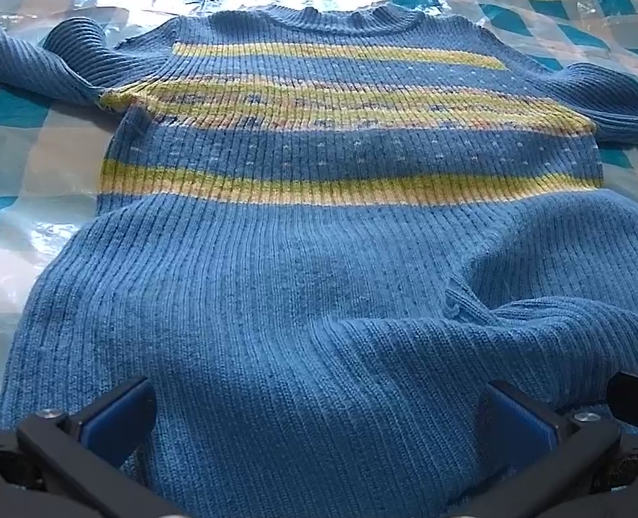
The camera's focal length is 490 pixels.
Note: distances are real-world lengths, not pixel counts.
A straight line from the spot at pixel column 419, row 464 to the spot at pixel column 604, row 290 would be 14.6 centimetres long.
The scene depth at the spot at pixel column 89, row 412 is 10.3 centimetres.
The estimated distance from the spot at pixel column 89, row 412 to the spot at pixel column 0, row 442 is 2.6 centimetres.
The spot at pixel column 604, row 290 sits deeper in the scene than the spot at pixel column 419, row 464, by 7.6 centimetres.
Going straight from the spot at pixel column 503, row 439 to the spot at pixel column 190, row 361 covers 10.3 centimetres.
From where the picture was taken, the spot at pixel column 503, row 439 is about 12.1 centimetres away.
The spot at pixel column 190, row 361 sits 16.1 centimetres from the camera.
